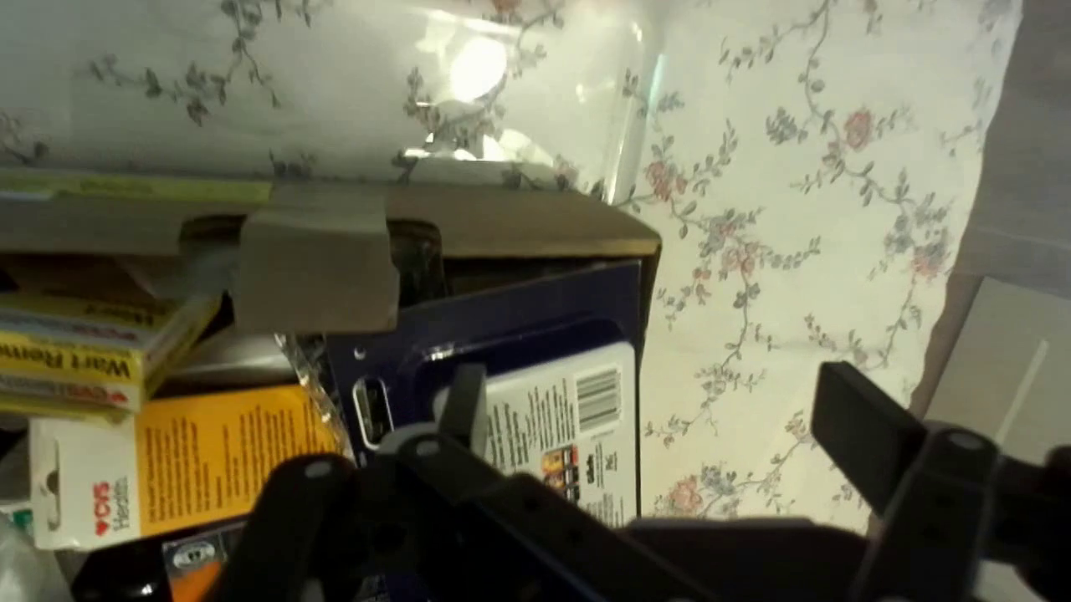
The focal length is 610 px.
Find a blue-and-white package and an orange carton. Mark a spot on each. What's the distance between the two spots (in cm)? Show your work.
Blue-and-white package: pixel (544, 418), depth ~ 24.2 cm
Orange carton: pixel (227, 452), depth ~ 22.9 cm
Difference in the image plane ~ 11.9 cm
Depth difference = 24.2 - 22.9 = 1.3 cm
Total distance = sqrt(difference in the image plane**2 + depth difference**2) = sqrt(11.9**2 + 1.3**2) = 12.0 cm
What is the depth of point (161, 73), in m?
0.27
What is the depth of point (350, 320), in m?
0.21
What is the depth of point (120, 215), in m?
0.21
